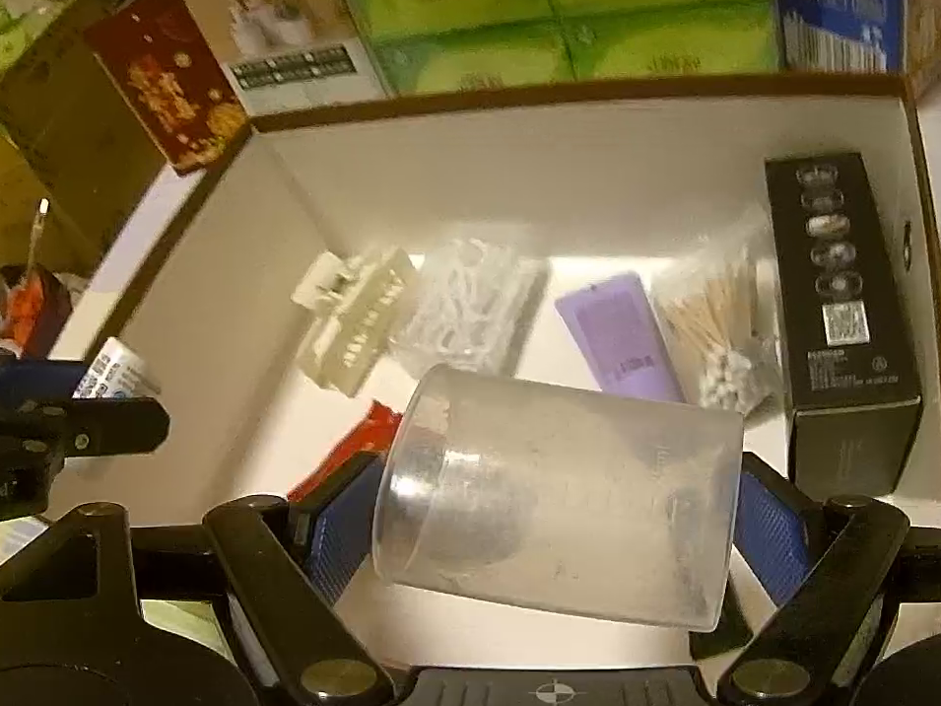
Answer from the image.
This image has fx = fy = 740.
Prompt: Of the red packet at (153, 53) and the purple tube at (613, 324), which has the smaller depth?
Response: the purple tube

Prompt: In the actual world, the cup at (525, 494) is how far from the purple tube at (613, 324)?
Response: 23.6 centimetres

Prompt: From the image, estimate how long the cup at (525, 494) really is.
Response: 6.2 centimetres

